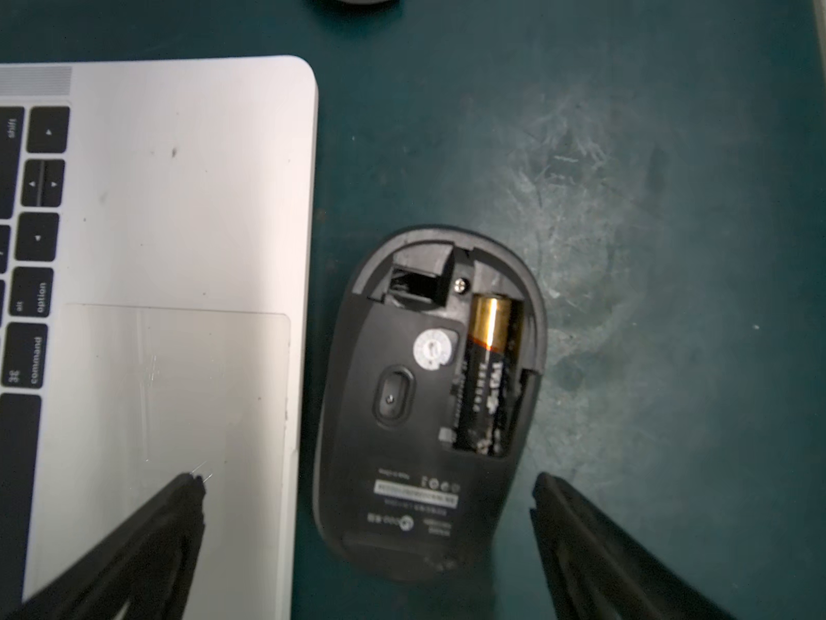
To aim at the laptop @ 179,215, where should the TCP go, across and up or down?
The sideways and vertical offset from the gripper's axis to the laptop @ 179,215 is 6.8 centimetres left and 5.7 centimetres up.
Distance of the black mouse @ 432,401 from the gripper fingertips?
The straight-line distance between the gripper tips and the black mouse @ 432,401 is 3.1 centimetres.
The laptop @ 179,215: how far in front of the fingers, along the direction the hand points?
Along where the gripper points, the separation between its tips and the laptop @ 179,215 is 6.2 centimetres.
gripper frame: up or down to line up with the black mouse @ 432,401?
In the gripper's own frame, the vertical direction toward the black mouse @ 432,401 is up.
